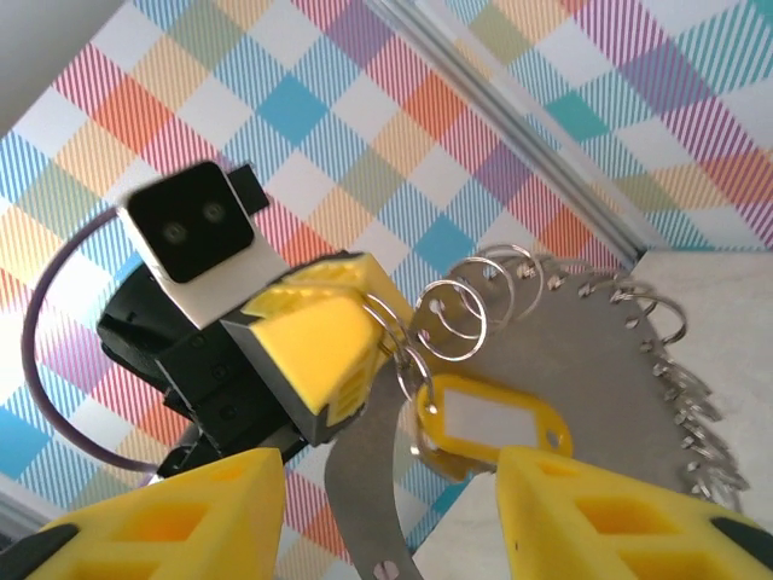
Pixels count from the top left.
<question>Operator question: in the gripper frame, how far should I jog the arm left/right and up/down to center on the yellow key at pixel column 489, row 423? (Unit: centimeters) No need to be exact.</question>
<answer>3 cm right and 3 cm down.</answer>
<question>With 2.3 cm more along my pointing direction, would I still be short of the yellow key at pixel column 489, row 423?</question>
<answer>Yep.</answer>
